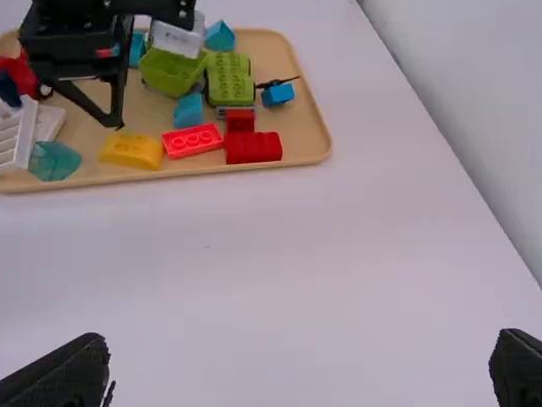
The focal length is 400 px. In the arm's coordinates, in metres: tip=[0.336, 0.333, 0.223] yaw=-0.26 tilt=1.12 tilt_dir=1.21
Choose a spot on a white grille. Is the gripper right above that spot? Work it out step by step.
White grille: pixel (9, 143)
Spot straight below the gripper: below the image
Offset right in the image ≈ -0.250 m
Offset up in the image ≈ 0.260 m
Image right, in the arm's axes = (cos(yaw), sin(yaw)) = (cos(-0.26), sin(-0.26)) = (0.966, -0.257)
Image up, in the arm's axes = (-sin(yaw), cos(yaw)) = (0.257, 0.966)
Move = offset right · image right + offset up · image up = -0.250 · (0.966, -0.257) + 0.260 · (0.257, 0.966) = (-0.175, 0.315) m
Target = tip + move = (0.336, 0.333) + (-0.175, 0.315) = (0.161, 0.648) m
Length of the move = √((-0.175)² + 0.315²) = 0.360 m
Lined up (within 0.02 m)? 0.360 ≥ 0.02, so no
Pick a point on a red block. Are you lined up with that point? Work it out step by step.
Red block: pixel (253, 149)
Spot straight below the gripper: below the image
Offset right in the image ≈ -0.012 m
Offset up in the image ≈ 0.300 m
Image right, in the arm's axes = (cos(yaw), sin(yaw)) = (cos(-0.26), sin(-0.26)) = (0.966, -0.257)
Image up, in the arm's axes = (-sin(yaw), cos(yaw)) = (0.257, 0.966)
Move = offset right · image right + offset up · image up = -0.012 · (0.966, -0.257) + 0.300 · (0.257, 0.966) = (0.066, 0.293) m
Target = tip + move = (0.336, 0.333) + (0.066, 0.293) = (0.402, 0.626) m
Length of the move = √(0.066² + 0.293²) = 0.300 m
Lined up (within 0.02 m)? 0.300 ≥ 0.02, so no
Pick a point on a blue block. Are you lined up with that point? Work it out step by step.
Blue block: pixel (278, 93)
Spot straight below the gripper: below the image
Offset right in the image ≈ 0.011 m
Offset up in the image ≈ 0.389 m
Image right, in the arm's axes = (cos(yaw), sin(yaw)) = (cos(-0.26), sin(-0.26)) = (0.966, -0.257)
Image up, in the arm's axes = (-sin(yaw), cos(yaw)) = (0.257, 0.966)
Move = offset right · image right + offset up · image up = 0.011 · (0.966, -0.257) + 0.389 · (0.257, 0.966) = (0.111, 0.373) m
Target = tip + move = (0.336, 0.333) + (0.111, 0.373) = (0.447, 0.706) m
Length of the move = √(0.111² + 0.373²) = 0.389 m
Lined up (within 0.02 m)? 0.389 ≥ 0.02, so no
